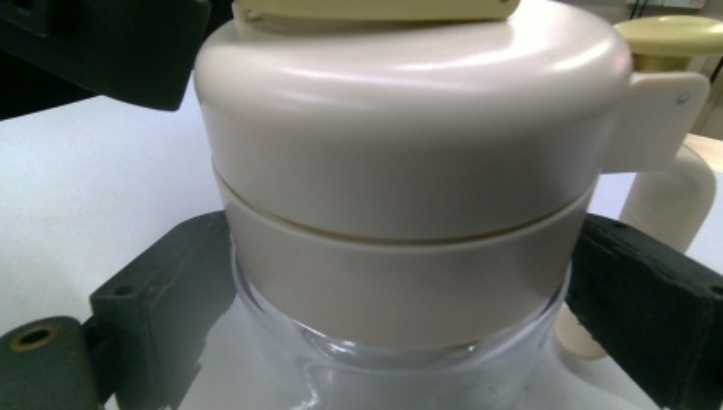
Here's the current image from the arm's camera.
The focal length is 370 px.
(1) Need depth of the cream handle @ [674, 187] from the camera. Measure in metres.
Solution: 0.09 metres.
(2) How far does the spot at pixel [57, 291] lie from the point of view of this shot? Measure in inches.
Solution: 7 inches.
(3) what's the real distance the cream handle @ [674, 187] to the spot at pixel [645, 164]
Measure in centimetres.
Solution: 2 centimetres.
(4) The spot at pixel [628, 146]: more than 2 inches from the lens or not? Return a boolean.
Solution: True
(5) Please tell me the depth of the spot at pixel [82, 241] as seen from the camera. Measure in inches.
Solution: 8 inches.
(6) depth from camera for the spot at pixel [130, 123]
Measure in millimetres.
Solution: 314 millimetres.
